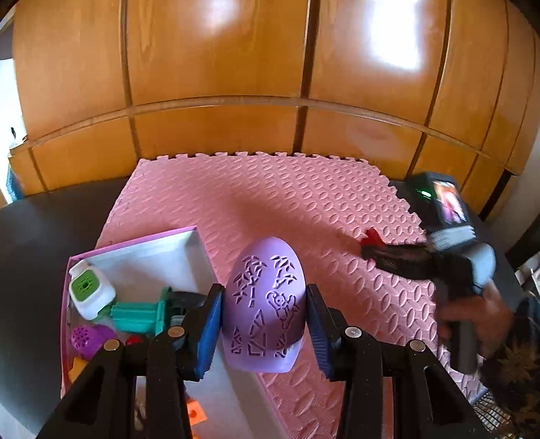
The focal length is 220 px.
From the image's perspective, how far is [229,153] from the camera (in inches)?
19.60

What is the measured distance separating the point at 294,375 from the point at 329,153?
19.52 inches

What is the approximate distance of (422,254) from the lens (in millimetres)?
169

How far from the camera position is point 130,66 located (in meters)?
0.310

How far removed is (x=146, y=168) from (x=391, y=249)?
18.42 inches

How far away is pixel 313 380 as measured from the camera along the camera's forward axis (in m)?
0.174

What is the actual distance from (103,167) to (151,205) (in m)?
0.277

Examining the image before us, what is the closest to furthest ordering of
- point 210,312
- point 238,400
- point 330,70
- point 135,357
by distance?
point 135,357, point 210,312, point 238,400, point 330,70

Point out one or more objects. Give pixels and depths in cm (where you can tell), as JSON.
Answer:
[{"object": "red block", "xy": [372, 237], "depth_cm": 29.6}, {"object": "pink foam mat", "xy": [283, 202], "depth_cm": 37.4}, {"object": "dark tabletop", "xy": [41, 249]}, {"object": "purple egg-shaped toy", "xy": [266, 305], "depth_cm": 9.6}, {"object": "pink-rimmed box", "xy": [135, 244], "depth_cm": 24.0}]

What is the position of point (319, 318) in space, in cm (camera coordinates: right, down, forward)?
(2.0, 4.0, 8.2)

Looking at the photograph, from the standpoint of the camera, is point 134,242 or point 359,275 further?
point 359,275

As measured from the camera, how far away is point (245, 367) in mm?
90

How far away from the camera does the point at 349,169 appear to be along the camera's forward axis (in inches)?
19.50

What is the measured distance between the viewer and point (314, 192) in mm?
405

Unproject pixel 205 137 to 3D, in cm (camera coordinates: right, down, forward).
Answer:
(-14.2, -18.5, 46.2)

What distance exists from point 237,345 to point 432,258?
17.6cm

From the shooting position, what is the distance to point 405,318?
0.751 ft

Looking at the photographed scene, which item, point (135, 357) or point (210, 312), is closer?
point (135, 357)
